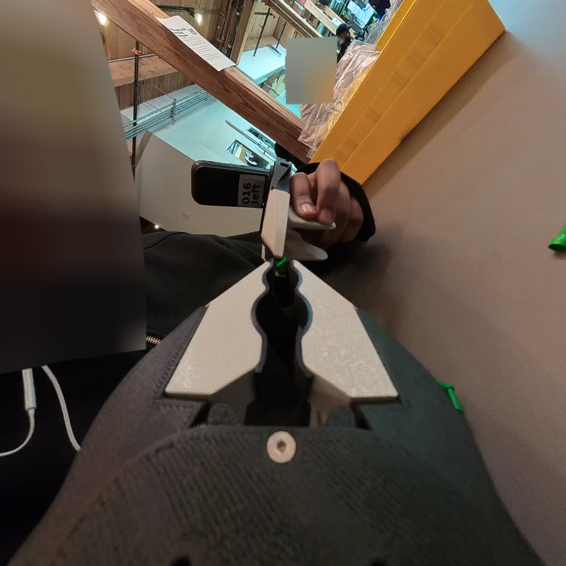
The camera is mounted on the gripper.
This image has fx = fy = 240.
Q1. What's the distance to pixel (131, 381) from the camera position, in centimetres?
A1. Approximately 6.7cm.

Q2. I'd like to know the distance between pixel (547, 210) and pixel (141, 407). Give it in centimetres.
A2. Straight line: 20.8cm.

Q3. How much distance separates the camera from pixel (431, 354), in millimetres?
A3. 149mm from the camera.

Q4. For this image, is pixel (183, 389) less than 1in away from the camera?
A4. Nope.

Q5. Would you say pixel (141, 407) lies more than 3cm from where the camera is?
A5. Yep.

